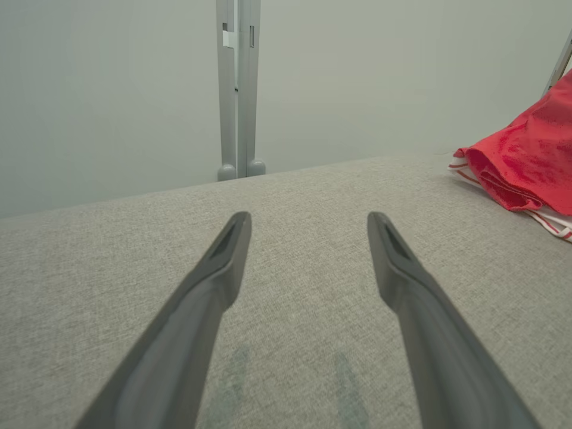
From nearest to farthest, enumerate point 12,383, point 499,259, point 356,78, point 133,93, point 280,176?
point 12,383 → point 499,259 → point 280,176 → point 133,93 → point 356,78

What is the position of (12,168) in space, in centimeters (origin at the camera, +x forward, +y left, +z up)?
(44.2, 41.7, 7.0)

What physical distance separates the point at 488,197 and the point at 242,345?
30.4cm

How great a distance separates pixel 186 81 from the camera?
50.2 centimetres

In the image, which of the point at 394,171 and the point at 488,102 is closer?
the point at 394,171

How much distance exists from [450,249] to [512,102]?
928 mm

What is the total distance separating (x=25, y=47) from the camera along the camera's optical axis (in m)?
0.379

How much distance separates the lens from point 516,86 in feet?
2.648

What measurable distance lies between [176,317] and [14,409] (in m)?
0.104

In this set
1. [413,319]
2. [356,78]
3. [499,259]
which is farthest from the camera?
[356,78]

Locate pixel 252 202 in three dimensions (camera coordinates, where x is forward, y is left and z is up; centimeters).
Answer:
(25.8, 2.9, 1.0)

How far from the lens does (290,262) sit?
19.1cm

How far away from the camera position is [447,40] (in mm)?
680

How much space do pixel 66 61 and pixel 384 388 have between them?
1.783 feet

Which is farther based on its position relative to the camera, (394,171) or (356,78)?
(356,78)

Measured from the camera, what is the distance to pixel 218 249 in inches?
3.40

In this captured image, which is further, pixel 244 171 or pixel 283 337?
pixel 244 171

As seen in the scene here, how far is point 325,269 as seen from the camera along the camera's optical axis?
0.612 ft

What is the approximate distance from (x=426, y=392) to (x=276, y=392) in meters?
0.080

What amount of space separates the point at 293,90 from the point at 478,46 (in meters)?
0.525

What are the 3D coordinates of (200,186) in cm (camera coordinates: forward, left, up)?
(30.5, 8.8, 2.9)

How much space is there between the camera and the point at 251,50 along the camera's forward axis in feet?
1.742

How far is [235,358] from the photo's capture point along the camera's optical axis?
0.134 meters
